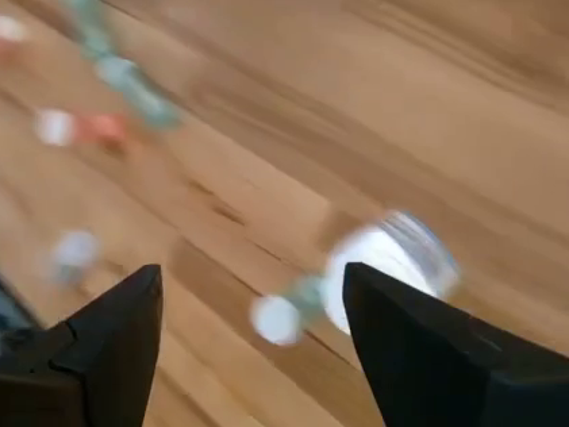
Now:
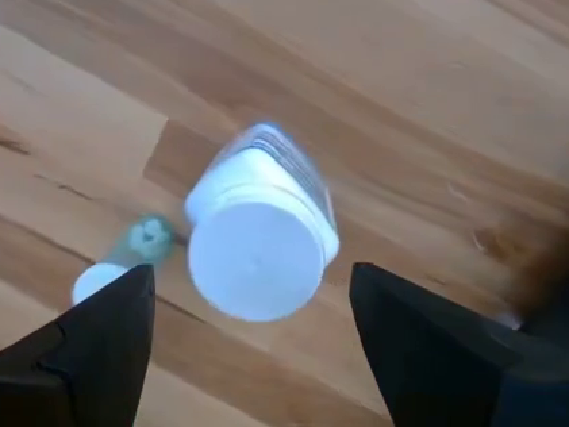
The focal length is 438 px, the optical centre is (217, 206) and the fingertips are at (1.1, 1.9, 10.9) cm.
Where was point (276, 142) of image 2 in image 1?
[403, 226]
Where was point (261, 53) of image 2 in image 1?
[404, 163]
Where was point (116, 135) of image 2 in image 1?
[298, 215]
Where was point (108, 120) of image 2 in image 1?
[294, 205]
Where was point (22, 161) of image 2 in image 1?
[238, 228]
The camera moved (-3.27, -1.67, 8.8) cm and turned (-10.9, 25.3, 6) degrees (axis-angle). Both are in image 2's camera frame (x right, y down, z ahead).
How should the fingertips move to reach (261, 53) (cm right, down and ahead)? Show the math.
Match in image 1: (404, 163)
Lens distortion: small
With the camera's turn undone = (404, 163) rotated by (10.9, -25.3, -6) degrees = (194, 73)
Disparity in x = 194 - 261 = -67 px
Pixels from centre = 194 - 217 = -23 px
Depth = (focal length * move right - pixels from centre * move ahead) / disparity = (438 * (-3.27) - (-23) * 8.8) / (-67) = (-1432.26 - (-202.4)) / (-67) = -1229.86 / (-67) = 18.4 cm
Right of the camera = (x - centre x) * depth / focal length = (261 - 217) * 18.4 / 438 = 1.8 cm
Down from the camera = (y - centre y) * depth / focal length = (53 - 206) * 18.4 / 438 = -6.4 cm
From the fingertips = (right, down, depth) - fingertips = (1.8, -6.4, 18.4) - (1.1, 1.9, 10.9) = (0.7, -8.3, 7.5) cm
Is that point where the fingertips would close? no
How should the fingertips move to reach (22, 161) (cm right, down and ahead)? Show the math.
Match in image 1: (238, 228)
Lens distortion: small
With the camera's turn undone = (238, 228) rotated by (10.9, -25.3, -6) degrees = (32, 150)
Disparity in y = 150 - 161 = -11 px
Pixels from centre = 150 - 206 = -56 px
Depth = (focal length * move down - pixels from centre * move ahead) / disparity = (438 * (-1.67) - (-56) * 8.8) / (-11) = (-731.46 - (-492.8)) / (-11) = -238.66 / (-11) = 21.7 cm
Right of the camera = (x - centre x) * depth / focal length = (22 - 217) * 21.7 / 438 = -9.7 cm
Down from the camera = (y - centre y) * depth / focal length = (161 - 206) * 21.7 / 438 = -2.2 cm
From the fingertips = (right, down, depth) - fingertips = (-9.7, -2.2, 21.7) - (1.1, 1.9, 10.9) = (-10.8, -4.1, 10.8) cm
Is that point where the fingertips would close? no
